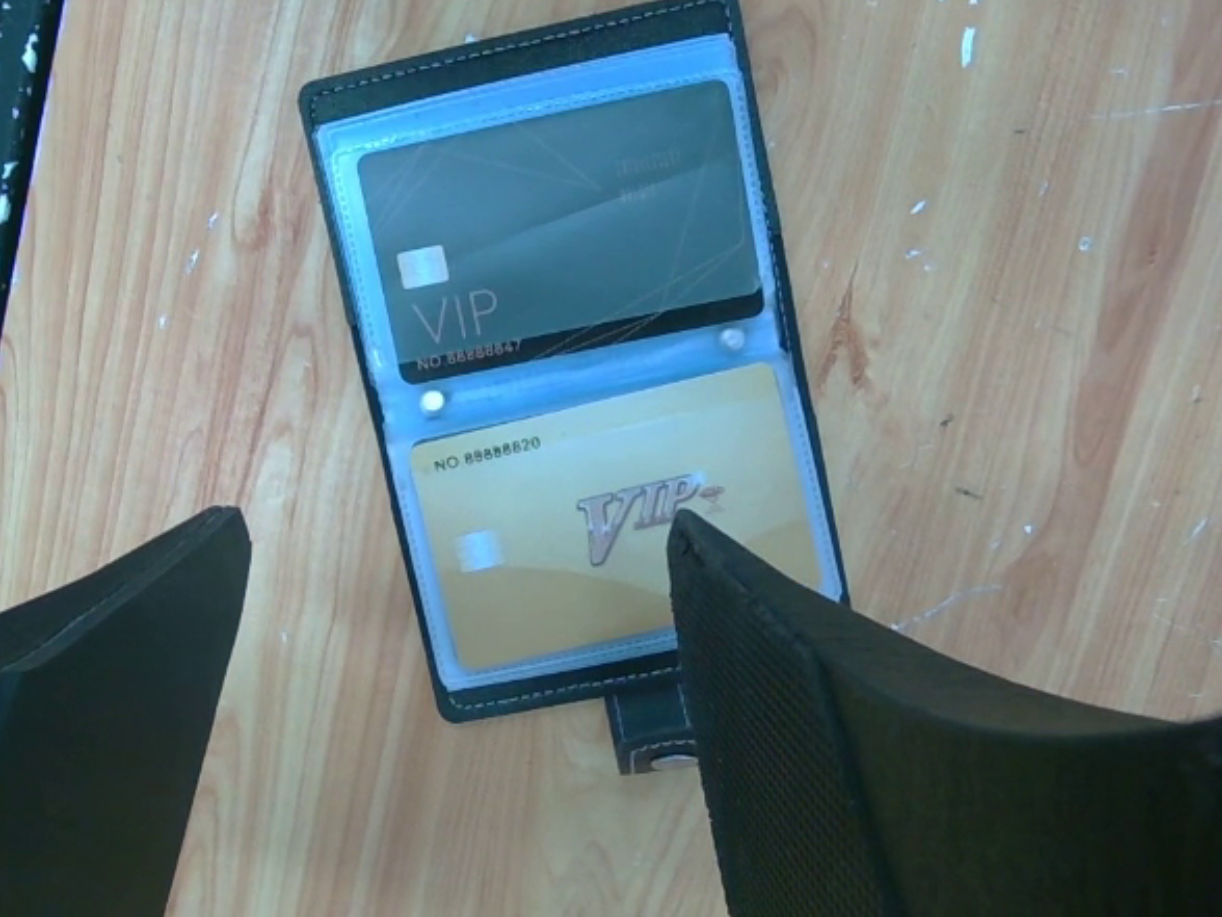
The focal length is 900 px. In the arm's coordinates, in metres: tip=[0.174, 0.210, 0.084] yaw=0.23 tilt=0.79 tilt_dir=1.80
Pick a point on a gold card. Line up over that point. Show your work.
Gold card: pixel (553, 489)
Spot straight below the gripper: (457, 480)
Offset right in the image ~ 0.022 m
Offset up in the image ~ -0.001 m
Image right, in the arm's axes = (cos(yaw), sin(yaw)) = (cos(0.23), sin(0.23)) = (0.974, 0.228)
Image up, in the arm's axes = (-sin(yaw), cos(yaw)) = (-0.228, 0.974)
Move = offset right * image right + offset up * image up = 0.022 * (0.974, 0.228) + (-0.001) * (-0.228, 0.974) = (0.022, 0.004) m
New position = tip + move = (0.174, 0.210) + (0.022, 0.004) = (0.196, 0.214) m
Distance to move = sqrt(0.022**2 + 0.004**2) = 0.022 m
Lined up before moving (within 0.02 m)? 0.022 >= 0.02, so no
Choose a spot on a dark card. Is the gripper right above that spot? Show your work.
Dark card: pixel (560, 229)
Spot straight below the gripper: (457, 480)
Offset right in the image ~ 0.024 m
Offset up in the image ~ 0.057 m
Image right, in the arm's axes = (cos(yaw), sin(yaw)) = (cos(0.23), sin(0.23)) = (0.974, 0.228)
Image up, in the arm's axes = (-sin(yaw), cos(yaw)) = (-0.228, 0.974)
Move = offset right * image right + offset up * image up = 0.024 * (0.974, 0.228) + 0.057 * (-0.228, 0.974) = (0.010, 0.061) m
New position = tip + move = (0.174, 0.210) + (0.010, 0.061) = (0.184, 0.271) m
Distance to move = sqrt(0.010**2 + 0.061**2) = 0.062 m
Lined up (within 0.02 m)? 0.062 >= 0.02, so no
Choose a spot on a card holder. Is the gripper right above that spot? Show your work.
Card holder: pixel (543, 173)
Spot straight below the gripper: (457, 480)
Offset right in the image ~ 0.020 m
Offset up in the image ~ 0.070 m
Image right, in the arm's axes = (cos(yaw), sin(yaw)) = (cos(0.23), sin(0.23)) = (0.974, 0.228)
Image up, in the arm's axes = (-sin(yaw), cos(yaw)) = (-0.228, 0.974)
Move = offset right * image right + offset up * image up = 0.020 * (0.974, 0.228) + 0.070 * (-0.228, 0.974) = (0.004, 0.073) m
New position = tip + move = (0.174, 0.210) + (0.004, 0.073) = (0.178, 0.283) m
Distance to move = sqrt(0.004**2 + 0.073**2) = 0.073 m
Lined up (within 0.02 m)? 0.073 >= 0.02, so no
